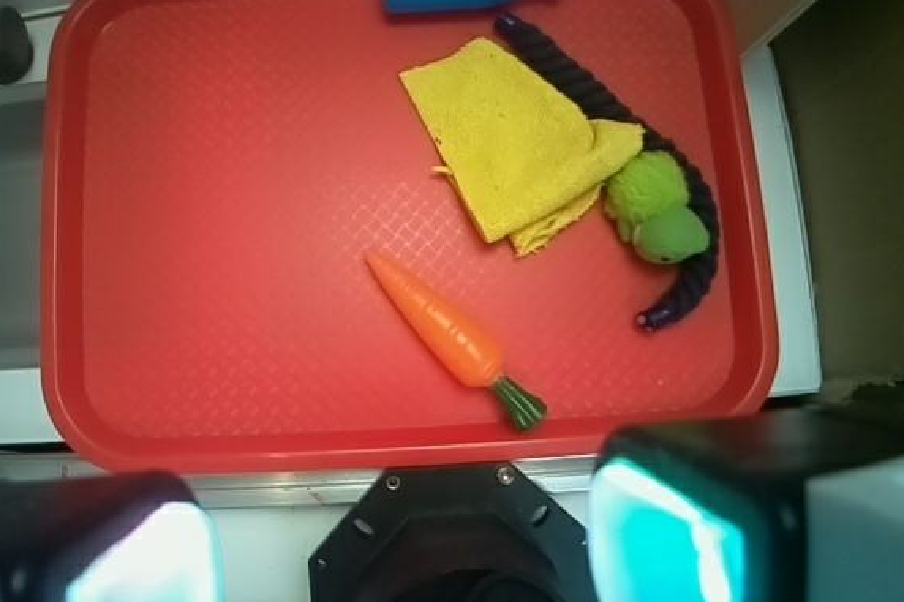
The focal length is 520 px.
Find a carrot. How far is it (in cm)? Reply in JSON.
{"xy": [441, 326], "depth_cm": 26.4}
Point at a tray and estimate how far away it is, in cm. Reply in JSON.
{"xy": [226, 231], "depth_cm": 28.0}
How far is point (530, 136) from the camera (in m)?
0.273
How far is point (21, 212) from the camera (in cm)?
29.0
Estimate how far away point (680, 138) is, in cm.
28.6
